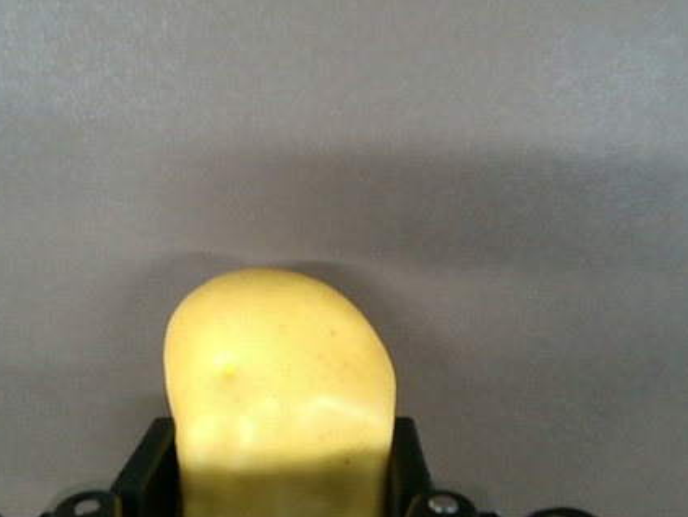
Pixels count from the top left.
the spot at (62,211) behind the potato located at (281,405) (depth):
0.034 m
depth reading for the spot at (665,463):
0.190 m
direct distance the spot at (665,463)–the potato located at (281,405):
0.127 m
depth to the spot at (600,434):
0.187 m
sensor-to-spot at (665,348) distance:
0.183 m
true distance the spot at (62,211) to the spot at (600,434):
0.164 m
point-to-point distance the spot at (569,4)–the spot at (665,348):
0.099 m
